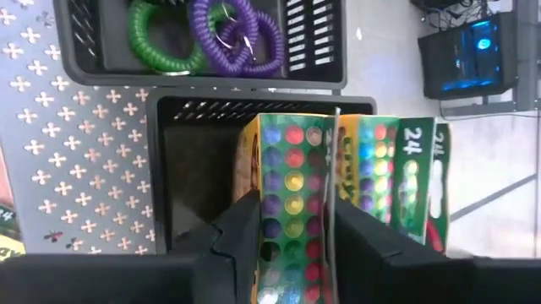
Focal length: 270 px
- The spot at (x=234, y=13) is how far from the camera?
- About 17.8 centimeters
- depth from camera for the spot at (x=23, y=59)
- About 13.3 centimeters
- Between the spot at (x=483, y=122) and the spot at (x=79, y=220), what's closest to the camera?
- The spot at (x=79, y=220)
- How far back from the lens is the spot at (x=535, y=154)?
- About 331.3 centimeters
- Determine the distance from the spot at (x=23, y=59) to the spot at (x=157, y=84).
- About 7.3 centimeters
